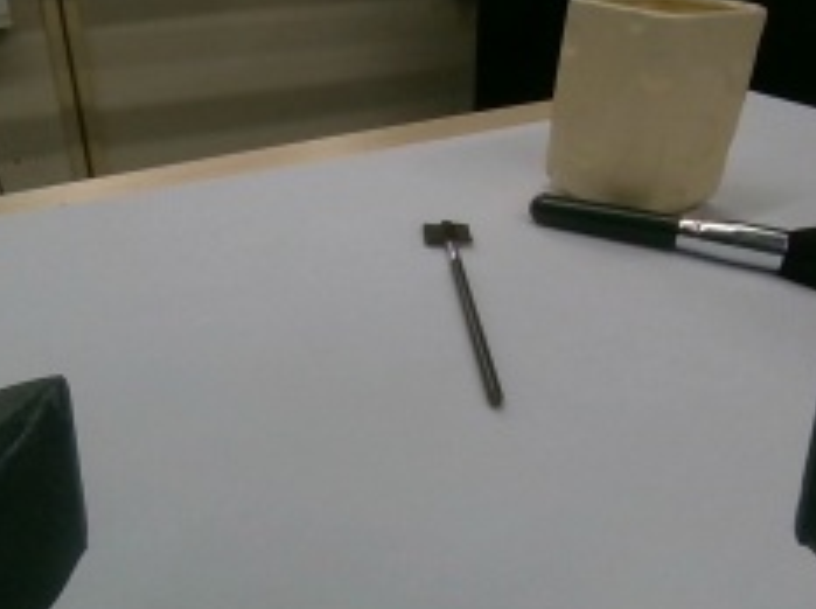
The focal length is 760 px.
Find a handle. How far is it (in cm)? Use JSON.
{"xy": [635, 225], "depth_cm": 39.5}
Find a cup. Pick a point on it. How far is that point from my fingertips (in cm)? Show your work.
Where the fingertips would meet: pixel (429, 404), depth ≈ 11.4 cm
Cup: pixel (656, 43), depth ≈ 37.0 cm
Ahead = object depth - fingertip depth = 37.0 - 11.4 = 25.6 cm
Right of the fingertips ≈ 13.3 cm
Down from the fingertips ≈ -16.0 cm
Distance = sqrt(ahead^2 + right^2 + down^2) = sqrt(25.6^2 + 13.3^2 + (-16.0)^2) = 33.0 cm
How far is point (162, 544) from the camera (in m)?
0.220
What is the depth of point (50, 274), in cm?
35.8
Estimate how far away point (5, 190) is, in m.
1.438
